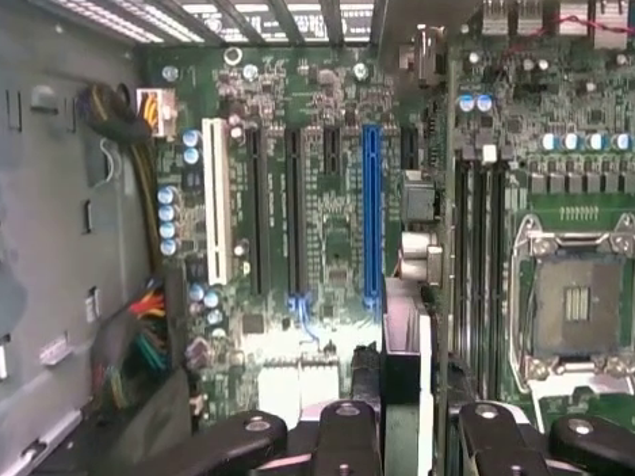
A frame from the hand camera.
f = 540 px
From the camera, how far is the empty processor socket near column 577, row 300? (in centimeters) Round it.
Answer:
30
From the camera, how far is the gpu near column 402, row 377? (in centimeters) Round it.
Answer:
12
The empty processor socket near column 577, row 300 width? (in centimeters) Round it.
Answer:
5
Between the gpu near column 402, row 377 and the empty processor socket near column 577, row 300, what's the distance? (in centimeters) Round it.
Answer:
21
